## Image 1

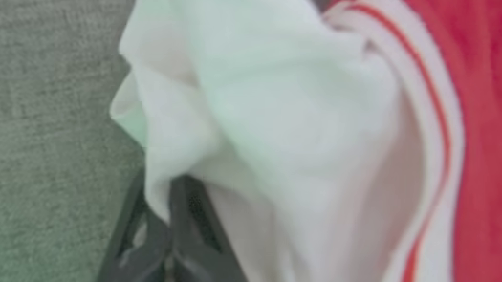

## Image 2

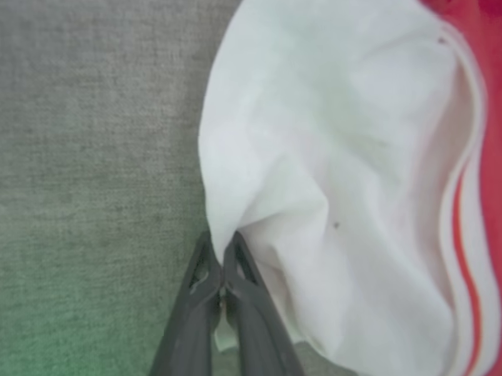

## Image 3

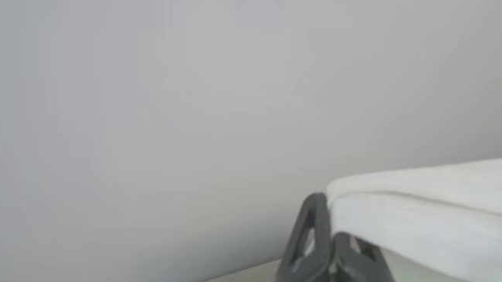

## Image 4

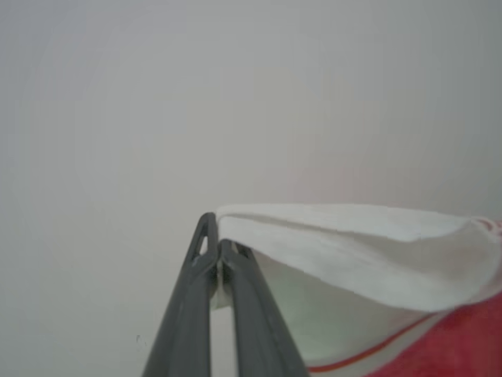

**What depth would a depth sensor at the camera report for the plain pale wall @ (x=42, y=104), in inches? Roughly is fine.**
Somewhere near 12 inches.

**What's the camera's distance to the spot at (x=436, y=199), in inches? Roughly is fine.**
Approximately 13 inches.

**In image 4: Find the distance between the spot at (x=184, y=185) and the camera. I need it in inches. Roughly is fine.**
I'd say 12 inches.

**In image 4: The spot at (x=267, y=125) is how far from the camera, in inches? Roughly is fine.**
Around 12 inches.

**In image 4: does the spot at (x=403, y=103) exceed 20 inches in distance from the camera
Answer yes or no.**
no

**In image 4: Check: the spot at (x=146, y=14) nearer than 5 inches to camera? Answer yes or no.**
no

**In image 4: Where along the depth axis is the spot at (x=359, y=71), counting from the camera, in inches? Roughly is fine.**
Looks like 13 inches.

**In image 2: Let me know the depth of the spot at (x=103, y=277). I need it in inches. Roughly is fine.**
I'd estimate 3 inches.

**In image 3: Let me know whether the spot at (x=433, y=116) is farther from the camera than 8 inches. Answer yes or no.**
yes

